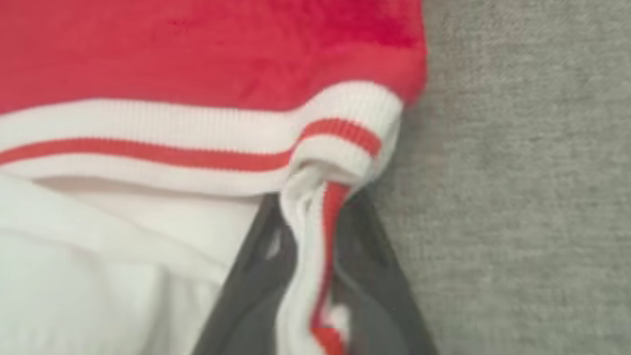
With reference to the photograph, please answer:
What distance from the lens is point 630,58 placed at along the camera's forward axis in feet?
0.32

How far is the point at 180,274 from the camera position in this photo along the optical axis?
0.277ft

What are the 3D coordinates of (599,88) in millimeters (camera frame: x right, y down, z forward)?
(51, -16, 94)

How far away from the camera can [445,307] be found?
0.08 m

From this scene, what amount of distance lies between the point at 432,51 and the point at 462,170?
28 millimetres

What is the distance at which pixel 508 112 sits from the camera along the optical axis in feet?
0.31

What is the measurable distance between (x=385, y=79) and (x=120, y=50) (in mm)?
60

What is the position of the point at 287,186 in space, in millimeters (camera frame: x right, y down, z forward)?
(-5, 1, 85)

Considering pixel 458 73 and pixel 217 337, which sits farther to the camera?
pixel 458 73

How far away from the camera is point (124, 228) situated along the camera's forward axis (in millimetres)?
88

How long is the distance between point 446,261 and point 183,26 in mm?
72

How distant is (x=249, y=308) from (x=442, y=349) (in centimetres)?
3.0

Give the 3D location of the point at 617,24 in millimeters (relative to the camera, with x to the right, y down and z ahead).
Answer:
(58, -30, 100)

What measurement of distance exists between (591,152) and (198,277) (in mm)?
68

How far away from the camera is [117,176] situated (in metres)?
0.10

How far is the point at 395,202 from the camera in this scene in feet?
0.30

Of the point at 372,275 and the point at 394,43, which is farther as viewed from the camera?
the point at 394,43

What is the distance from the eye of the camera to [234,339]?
6.9 cm

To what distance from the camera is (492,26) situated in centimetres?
10.6

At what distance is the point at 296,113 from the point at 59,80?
0.05 m

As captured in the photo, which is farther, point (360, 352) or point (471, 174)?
point (471, 174)
